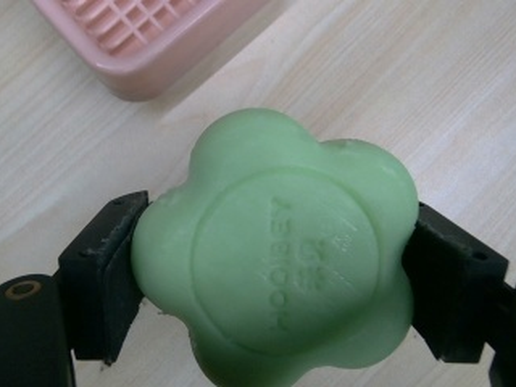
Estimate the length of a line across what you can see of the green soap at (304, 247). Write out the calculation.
Physical size: about 5.9 cm
Opposite edges: (133, 247), (403, 247)
Size in the image = 403 - 133 = 270 px
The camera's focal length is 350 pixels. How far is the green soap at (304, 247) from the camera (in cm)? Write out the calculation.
Distance = focal length * physical size / size in the image = 350 * 5.9 / 270 = 7.6 cm
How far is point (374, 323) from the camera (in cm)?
7.6
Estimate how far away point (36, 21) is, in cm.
17.9
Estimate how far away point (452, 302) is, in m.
0.070
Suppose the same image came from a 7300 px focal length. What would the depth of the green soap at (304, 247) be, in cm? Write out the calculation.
Distance = focal length * physical size / size in the image = 7300 * 5.9 / 270 = 159.5 cm
